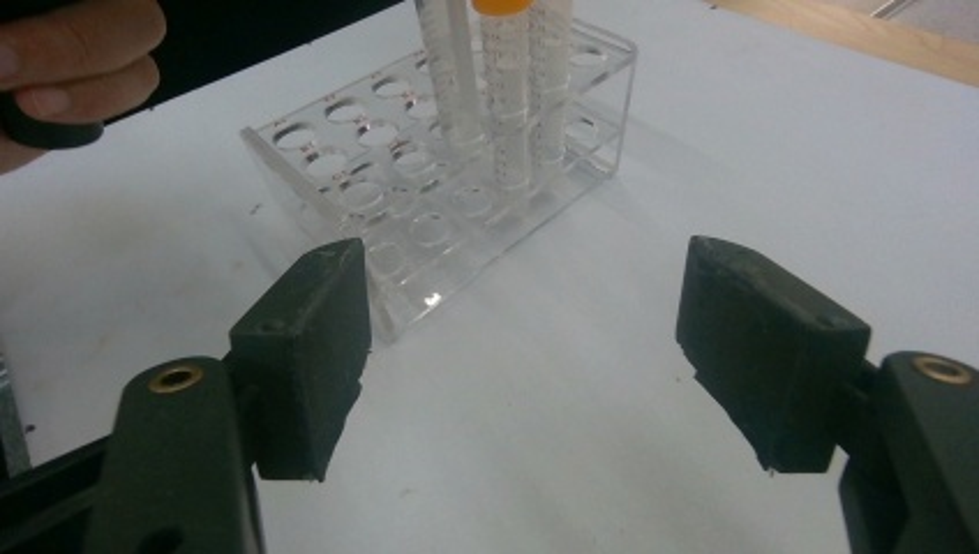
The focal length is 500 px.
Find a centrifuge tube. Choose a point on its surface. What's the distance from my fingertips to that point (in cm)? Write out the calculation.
Where the fingertips would meet: pixel (528, 306), depth ≈ 11.2 cm
Centrifuge tube: pixel (451, 56), depth ≈ 17.5 cm
Forward = object depth − fingertip depth = 17.5 − 11.2 = 6.3 cm
Right of the fingertips ≈ -2.2 cm
Down from the fingertips ≈ -8.4 cm
Distance = √(forward² + right² + down²) = √(6.3² + (-2.2)² + (-8.4)²) = 10.7 cm
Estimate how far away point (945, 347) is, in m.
0.199
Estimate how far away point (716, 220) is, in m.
0.250
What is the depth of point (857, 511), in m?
0.064
